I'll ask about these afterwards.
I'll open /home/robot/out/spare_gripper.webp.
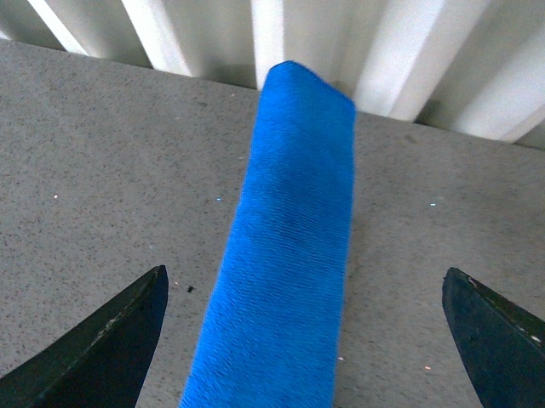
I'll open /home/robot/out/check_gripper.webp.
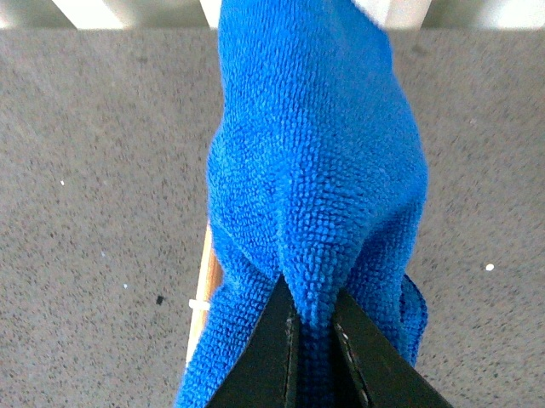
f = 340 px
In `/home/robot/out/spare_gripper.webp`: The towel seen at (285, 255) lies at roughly 248 millimetres from the camera.
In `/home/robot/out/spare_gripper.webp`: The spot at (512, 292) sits 372 millimetres from the camera.
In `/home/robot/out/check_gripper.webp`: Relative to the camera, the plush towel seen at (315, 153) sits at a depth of 98 millimetres.
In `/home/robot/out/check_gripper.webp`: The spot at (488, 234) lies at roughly 281 millimetres from the camera.
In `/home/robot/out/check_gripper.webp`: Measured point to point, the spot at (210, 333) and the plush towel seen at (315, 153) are 61 millimetres apart.
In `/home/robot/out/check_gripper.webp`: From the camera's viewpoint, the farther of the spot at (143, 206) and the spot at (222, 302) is the spot at (143, 206).
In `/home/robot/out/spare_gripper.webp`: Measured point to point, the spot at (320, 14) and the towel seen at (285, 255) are 256 millimetres apart.
